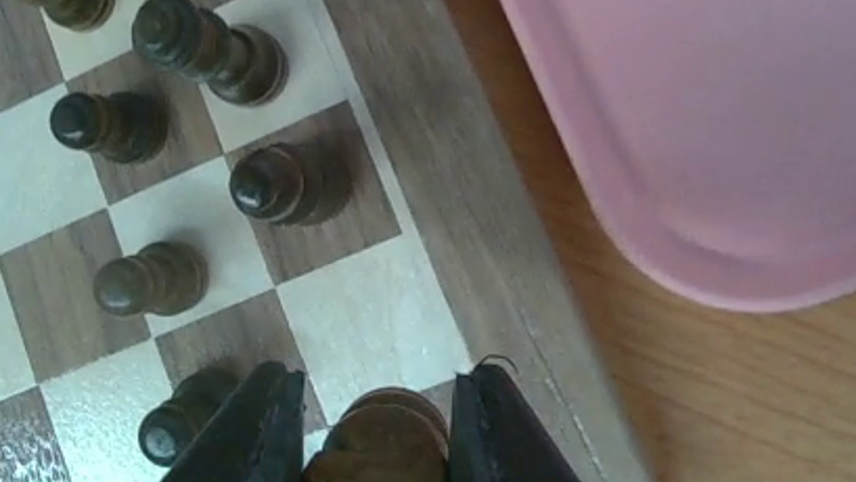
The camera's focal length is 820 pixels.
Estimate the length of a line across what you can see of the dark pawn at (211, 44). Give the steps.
Real size: about 1.2 cm
Edges: (196, 81), (222, 21)
Size in pixels = sqrt((222 - 196)^2 + (81 - 21)^2) = 65 px
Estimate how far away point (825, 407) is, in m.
0.173
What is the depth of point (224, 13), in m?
0.182
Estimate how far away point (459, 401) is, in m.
0.086
